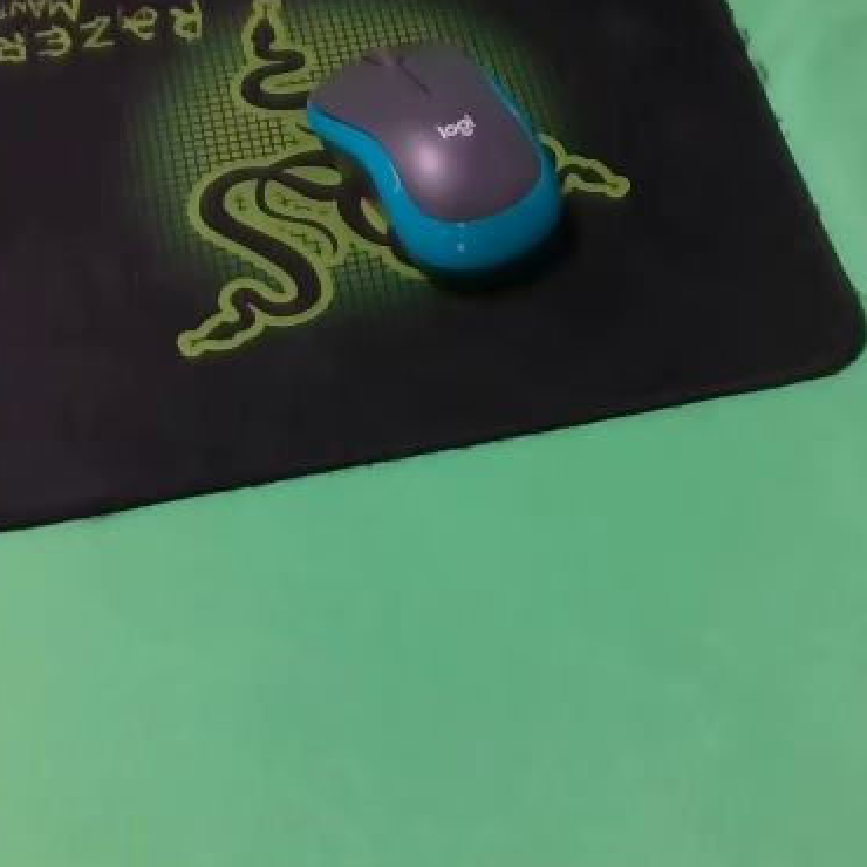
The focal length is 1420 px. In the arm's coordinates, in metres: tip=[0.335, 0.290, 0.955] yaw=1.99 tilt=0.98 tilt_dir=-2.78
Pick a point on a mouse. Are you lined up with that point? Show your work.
Mouse: pixel (453, 158)
Where the gripper would land if it went straight down: below the image
Offset right in the image ≈ 0.008 m
Offset up in the image ≈ 0.247 m
Image right, in the arm's axes = (cos(yaw), sin(yaw)) = (cos(1.99), sin(1.99)) = (-0.407, 0.913)
Image up, in the arm's axes = (-sin(yaw), cos(yaw)) = (-0.913, -0.407)
Move = offset right * image right + offset up * image up = 0.008 * (-0.407, 0.913) + 0.247 * (-0.913, -0.407) = (-0.229, -0.093) m
Goal = tip + move = (0.335, 0.290) + (-0.229, -0.093) = (0.106, 0.197) m
Distance to move = sqrt((-0.229)^2 + (-0.093)^2) = 0.247 m
Lined up (within 0.02 m)? 0.247 >= 0.02, so no
